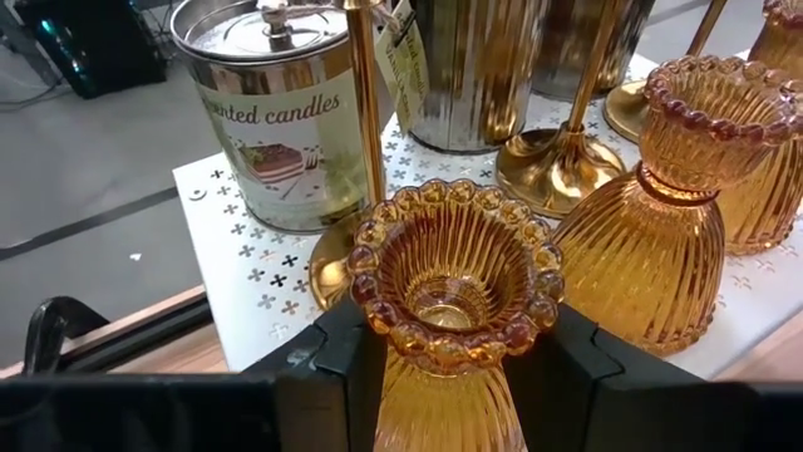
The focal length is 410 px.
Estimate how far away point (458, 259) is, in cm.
9.3
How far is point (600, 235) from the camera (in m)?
0.145
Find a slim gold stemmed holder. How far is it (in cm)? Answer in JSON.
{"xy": [625, 102], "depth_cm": 23.4}
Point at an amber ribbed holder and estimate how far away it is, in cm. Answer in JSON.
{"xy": [456, 258], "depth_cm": 9.3}
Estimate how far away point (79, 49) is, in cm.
185.6
